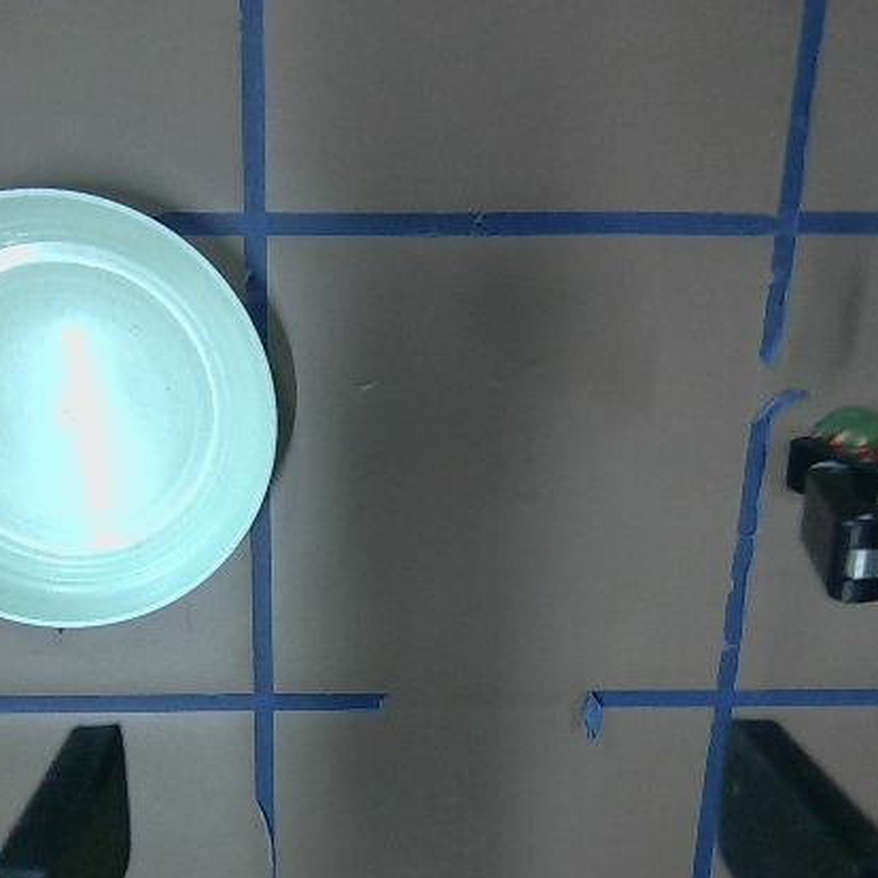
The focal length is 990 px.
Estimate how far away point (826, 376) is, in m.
0.467
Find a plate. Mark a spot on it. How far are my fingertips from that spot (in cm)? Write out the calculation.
Where the fingertips would meet: at (421, 746), depth: about 15.9 cm
Plate: at (51, 404), depth: about 45.9 cm
Forward = object depth - fingertip depth = 45.9 - 15.9 = 30.0 cm
Right of the fingertips: about -14.9 cm
Down from the fingertips: about -8.5 cm
Total distance = sqrt(forward^2 + right^2 + down^2) = sqrt(30.0^2 + (-14.9)^2 + (-8.5)^2) = 34.6 cm
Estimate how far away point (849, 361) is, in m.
0.465
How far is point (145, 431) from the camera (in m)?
0.463
